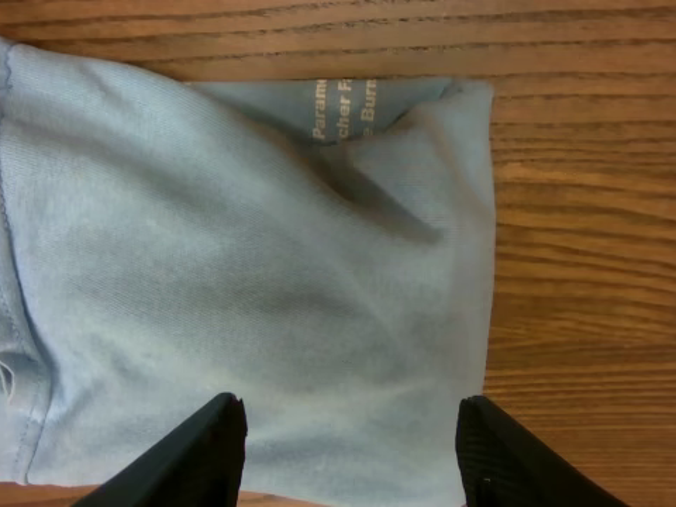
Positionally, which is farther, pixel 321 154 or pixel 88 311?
pixel 88 311

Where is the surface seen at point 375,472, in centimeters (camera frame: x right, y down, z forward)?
(1.8, 10.2, 21.3)

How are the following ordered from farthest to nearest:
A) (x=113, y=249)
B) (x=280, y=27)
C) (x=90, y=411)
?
(x=90, y=411)
(x=113, y=249)
(x=280, y=27)

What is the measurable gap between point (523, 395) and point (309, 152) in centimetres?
14.0

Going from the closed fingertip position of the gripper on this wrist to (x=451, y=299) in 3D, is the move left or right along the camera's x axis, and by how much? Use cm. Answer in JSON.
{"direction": "right", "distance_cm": 4.4}

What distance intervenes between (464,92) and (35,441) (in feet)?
0.798

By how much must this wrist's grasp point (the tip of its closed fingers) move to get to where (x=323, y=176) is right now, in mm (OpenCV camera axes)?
(-8, -63, 74)

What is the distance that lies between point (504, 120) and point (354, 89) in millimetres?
55

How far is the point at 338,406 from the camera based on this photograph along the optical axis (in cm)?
20.3

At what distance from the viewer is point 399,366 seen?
0.195 m

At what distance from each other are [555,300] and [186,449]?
16.3 centimetres

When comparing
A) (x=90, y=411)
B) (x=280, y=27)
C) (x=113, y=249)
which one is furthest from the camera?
(x=90, y=411)

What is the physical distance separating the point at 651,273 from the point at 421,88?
12.0 centimetres

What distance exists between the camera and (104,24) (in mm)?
157

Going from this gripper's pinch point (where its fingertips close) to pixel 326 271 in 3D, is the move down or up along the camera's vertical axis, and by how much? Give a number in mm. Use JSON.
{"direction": "up", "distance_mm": 28}

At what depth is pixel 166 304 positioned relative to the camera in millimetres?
189

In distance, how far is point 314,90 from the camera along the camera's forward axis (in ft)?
0.530

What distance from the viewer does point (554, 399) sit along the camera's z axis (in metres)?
0.201

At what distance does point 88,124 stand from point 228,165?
0.053m

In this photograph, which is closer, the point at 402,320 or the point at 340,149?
the point at 340,149

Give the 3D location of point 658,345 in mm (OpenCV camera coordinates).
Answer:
(138, 40, 191)

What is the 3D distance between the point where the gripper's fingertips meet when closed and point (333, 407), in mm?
114

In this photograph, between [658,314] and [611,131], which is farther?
[658,314]

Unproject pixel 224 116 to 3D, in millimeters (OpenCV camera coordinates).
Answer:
(-40, -49, 163)

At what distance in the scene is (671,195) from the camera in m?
0.170

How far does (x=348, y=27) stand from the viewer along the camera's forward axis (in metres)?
0.155

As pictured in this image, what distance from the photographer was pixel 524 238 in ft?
0.581
